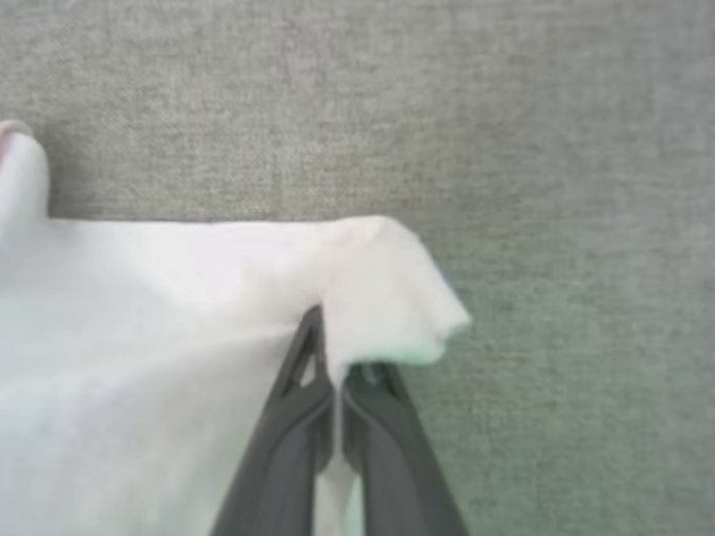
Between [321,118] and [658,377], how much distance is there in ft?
0.278

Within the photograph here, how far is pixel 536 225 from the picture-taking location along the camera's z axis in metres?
0.102

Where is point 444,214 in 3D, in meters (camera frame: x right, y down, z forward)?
(0.017, -0.011, 0.102)

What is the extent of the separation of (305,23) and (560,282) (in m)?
0.073

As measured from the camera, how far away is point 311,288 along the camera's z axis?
3.85 inches

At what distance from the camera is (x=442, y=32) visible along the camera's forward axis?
10.3cm

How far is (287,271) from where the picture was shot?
0.323 feet

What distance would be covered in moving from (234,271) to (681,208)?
89 millimetres

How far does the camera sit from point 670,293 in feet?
0.335

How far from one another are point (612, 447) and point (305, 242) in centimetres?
7.4

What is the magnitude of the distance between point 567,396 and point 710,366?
29 mm

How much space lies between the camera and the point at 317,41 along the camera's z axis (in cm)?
10.3

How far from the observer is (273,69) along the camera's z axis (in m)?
0.103

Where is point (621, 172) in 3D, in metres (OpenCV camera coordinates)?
(0.052, -0.019, 0.102)

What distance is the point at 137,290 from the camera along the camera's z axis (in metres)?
0.098

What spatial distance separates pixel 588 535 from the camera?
0.103 metres

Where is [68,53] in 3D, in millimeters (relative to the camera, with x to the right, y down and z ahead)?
(-60, -45, 104)

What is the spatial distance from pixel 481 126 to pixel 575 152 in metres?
0.019
